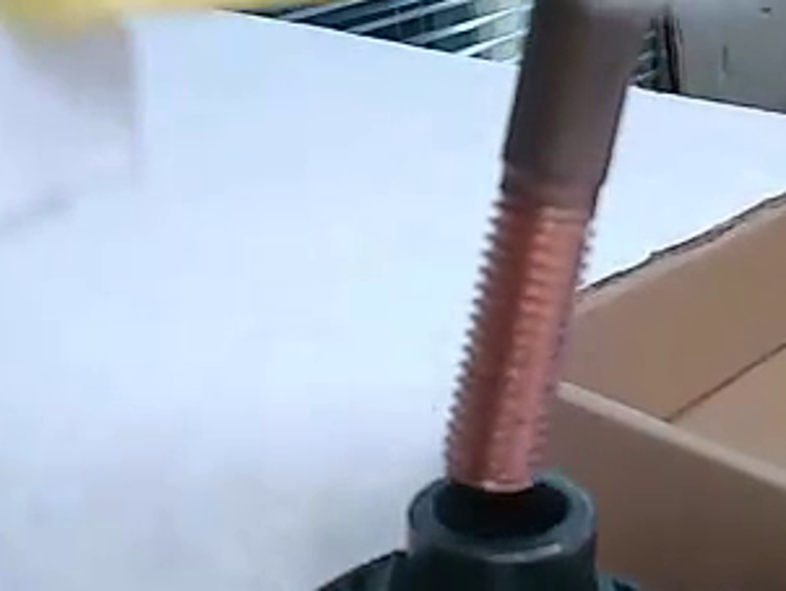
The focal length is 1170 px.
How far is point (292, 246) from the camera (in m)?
0.37
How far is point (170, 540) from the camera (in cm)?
24.4
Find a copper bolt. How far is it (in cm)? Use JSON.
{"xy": [581, 50], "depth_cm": 10.2}
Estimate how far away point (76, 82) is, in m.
0.06
